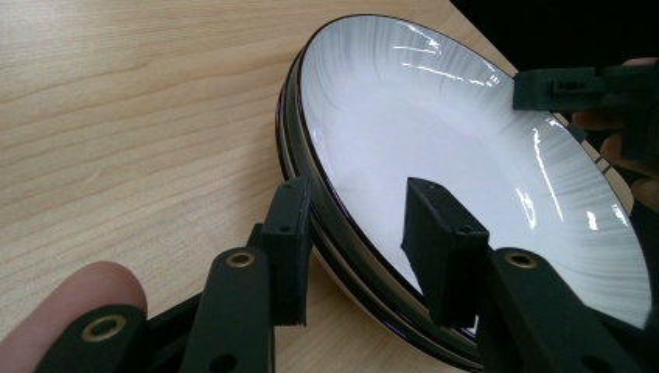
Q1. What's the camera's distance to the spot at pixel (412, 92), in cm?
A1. 21.0 centimeters from the camera.

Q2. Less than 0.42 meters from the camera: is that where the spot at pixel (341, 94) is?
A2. Yes.

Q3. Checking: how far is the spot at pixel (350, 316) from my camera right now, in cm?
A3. That's 14.2 centimeters.

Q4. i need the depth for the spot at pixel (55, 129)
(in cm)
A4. Its depth is about 12.8 centimeters.

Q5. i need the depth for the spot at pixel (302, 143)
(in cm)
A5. 10.4 centimeters, roughly.

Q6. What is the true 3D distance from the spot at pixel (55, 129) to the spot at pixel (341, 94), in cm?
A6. Close to 12.4 centimeters.

